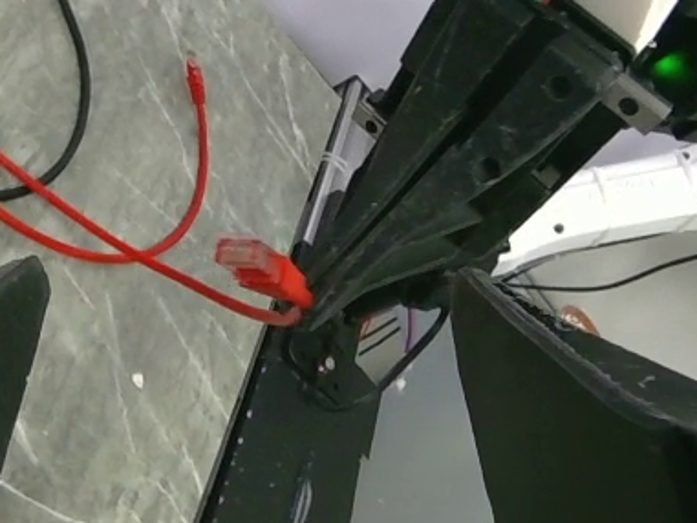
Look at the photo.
Depth estimate for the spot at pixel [392, 339], please. In centimeters, please. Return JSON.
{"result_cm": 65.2}
Please tell me the depth of the spot at pixel [518, 203] as seen from the camera. In centimeters, please. Return JSON.
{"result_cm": 26.0}
By what amount is the spot at pixel [335, 247] deeper than the spot at pixel [661, 505] in centimeters? Return JSON.
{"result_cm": 16.4}
Roughly how far is the spot at pixel [335, 247] from the spot at pixel [350, 487] in the actual scene in centimeters? Return JSON.
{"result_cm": 34.8}
Range to the spot at pixel [575, 240] in centimeters? Return JSON.
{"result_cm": 52.0}
From this vantage point, how far off is the spot at pixel [350, 487] in centimeters? Return JSON.
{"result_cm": 54.1}
